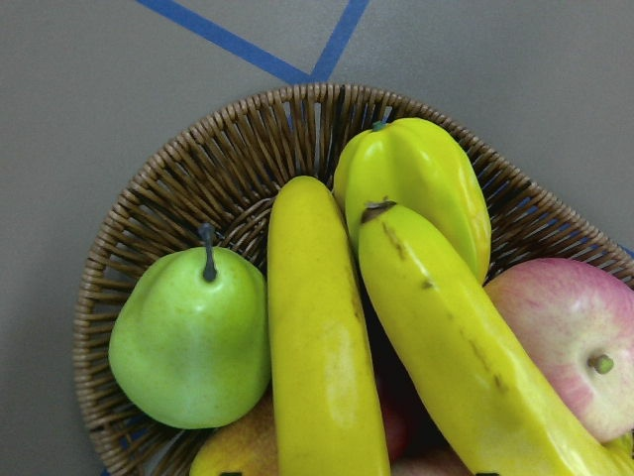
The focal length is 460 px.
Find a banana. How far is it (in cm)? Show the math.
Position in the image: (498, 412)
Edges: (428, 409), (511, 331)
Size in pixels = √((511 - 428)² + (409 - 331)²) = 114 px
Real size ≈ 4.1 cm
Depth = focal length · real size / size in pixels = 460 · 4.1 / 114 = 16.5 cm
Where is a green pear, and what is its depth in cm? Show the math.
Position in the image: (190, 354)
Edges: (138, 406), (260, 271)
Size in pixels = √((260 - 138)² + (406 - 271)²) = 182 px
Real size ≈ 7.2 cm
Depth = focal length · real size / size in pixels = 460 · 7.2 / 182 = 18.2 cm
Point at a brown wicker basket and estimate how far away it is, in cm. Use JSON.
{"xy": [219, 174], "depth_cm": 22.7}
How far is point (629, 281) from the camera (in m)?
0.233
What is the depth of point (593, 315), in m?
0.190
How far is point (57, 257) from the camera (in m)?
0.237
